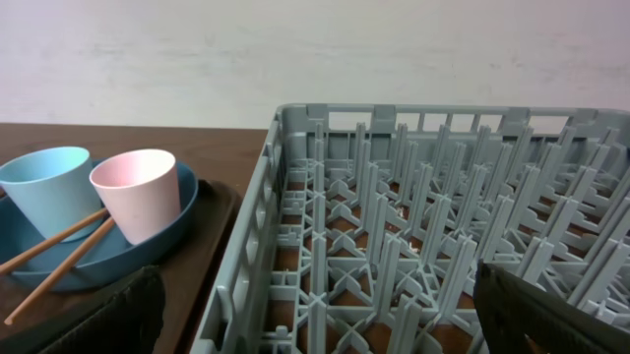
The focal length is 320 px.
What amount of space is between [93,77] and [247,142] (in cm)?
31.3

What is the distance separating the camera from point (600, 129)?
0.416m

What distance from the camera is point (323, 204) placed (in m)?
0.350

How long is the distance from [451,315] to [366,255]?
3.46 inches

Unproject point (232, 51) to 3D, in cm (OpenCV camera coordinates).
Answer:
(-13.6, -21.3, 54.6)

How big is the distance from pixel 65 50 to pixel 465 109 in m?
0.670

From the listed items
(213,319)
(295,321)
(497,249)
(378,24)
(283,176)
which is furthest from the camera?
(378,24)

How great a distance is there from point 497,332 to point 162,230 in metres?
0.277

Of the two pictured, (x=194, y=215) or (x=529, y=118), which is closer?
(x=194, y=215)

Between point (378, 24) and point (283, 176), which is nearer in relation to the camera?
point (283, 176)

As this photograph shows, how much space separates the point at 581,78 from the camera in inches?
20.97

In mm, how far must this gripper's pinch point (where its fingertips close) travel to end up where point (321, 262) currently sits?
201

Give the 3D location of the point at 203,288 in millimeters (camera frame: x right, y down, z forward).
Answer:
(-99, 103, 290)

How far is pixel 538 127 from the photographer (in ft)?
1.496

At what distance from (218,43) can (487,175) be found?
0.467 m

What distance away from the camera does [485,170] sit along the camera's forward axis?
326mm

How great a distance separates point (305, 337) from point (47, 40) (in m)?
0.660

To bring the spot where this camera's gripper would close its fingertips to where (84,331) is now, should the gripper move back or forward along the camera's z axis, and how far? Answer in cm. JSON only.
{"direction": "back", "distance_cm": 3.0}

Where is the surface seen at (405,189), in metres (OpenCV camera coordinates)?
(0.118, 0.017, 0.406)

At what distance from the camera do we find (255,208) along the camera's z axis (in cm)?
25.2

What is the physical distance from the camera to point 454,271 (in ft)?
0.795

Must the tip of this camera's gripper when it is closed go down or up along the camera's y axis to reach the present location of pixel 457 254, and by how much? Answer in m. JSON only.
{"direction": "down", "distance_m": 0.023}

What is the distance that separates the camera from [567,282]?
0.948 feet

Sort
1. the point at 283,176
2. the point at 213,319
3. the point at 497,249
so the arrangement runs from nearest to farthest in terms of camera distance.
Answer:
the point at 213,319 → the point at 497,249 → the point at 283,176

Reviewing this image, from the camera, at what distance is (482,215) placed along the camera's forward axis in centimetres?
36.3

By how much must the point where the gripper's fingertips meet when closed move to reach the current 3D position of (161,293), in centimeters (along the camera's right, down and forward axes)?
(-4.5, 0.1, 0.1)

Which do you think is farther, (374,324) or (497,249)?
(497,249)
